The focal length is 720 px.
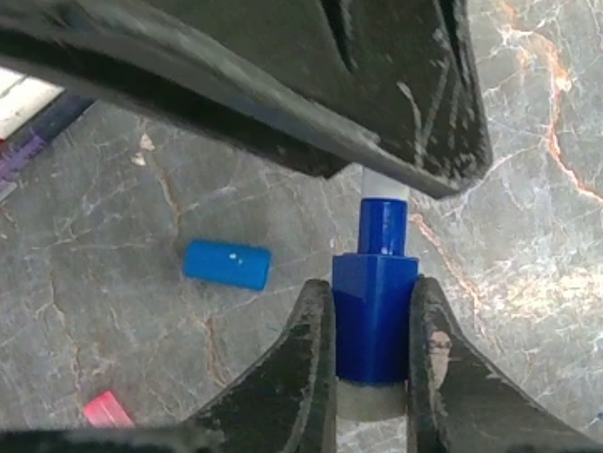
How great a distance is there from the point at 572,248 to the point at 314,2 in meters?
0.22

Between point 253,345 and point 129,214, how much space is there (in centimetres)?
7.1

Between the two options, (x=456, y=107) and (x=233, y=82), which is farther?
(x=456, y=107)

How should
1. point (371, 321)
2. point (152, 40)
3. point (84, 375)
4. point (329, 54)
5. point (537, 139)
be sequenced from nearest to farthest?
point (152, 40) → point (329, 54) → point (371, 321) → point (537, 139) → point (84, 375)

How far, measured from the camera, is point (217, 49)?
0.278ft

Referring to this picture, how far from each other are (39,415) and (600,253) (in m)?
0.24

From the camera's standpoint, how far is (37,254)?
11.76 inches

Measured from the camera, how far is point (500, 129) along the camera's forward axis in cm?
27.9

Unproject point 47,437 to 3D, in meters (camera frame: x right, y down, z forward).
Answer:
(-0.013, 0.011, 0.038)

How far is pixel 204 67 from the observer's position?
3.25 inches

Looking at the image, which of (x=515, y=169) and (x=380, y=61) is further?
(x=515, y=169)

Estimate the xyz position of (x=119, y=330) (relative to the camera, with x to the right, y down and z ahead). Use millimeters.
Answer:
(-71, 41, 300)

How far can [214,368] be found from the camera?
298mm

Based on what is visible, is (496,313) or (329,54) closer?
(329,54)

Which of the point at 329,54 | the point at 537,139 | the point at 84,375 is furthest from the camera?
the point at 84,375

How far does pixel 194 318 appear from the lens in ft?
0.97

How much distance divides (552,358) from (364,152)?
0.21 meters

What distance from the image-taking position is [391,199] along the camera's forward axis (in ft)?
0.43

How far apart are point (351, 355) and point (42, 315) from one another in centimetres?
20.4

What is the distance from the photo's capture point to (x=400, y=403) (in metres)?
0.13

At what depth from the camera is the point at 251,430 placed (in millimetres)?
78

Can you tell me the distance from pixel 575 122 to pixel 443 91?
0.19m

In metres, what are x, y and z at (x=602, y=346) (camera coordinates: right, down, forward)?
(0.123, 0.049, 0.285)
